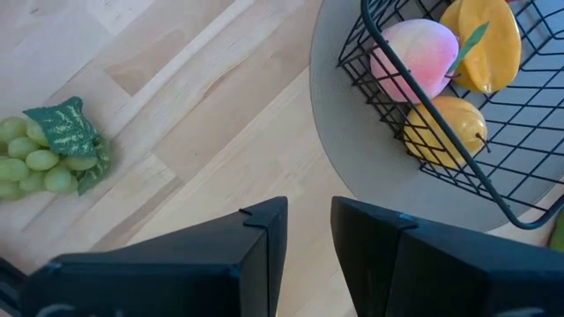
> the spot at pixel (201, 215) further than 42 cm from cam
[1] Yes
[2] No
2
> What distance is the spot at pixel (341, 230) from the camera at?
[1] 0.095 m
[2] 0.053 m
1
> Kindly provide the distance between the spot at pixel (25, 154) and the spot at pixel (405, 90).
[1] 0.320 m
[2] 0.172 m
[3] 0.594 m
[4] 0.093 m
1
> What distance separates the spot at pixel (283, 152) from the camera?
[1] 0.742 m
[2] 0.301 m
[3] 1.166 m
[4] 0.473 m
2
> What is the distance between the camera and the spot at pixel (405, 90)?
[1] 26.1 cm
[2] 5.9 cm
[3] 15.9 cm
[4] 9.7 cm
1
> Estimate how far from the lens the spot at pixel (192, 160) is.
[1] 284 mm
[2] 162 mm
1
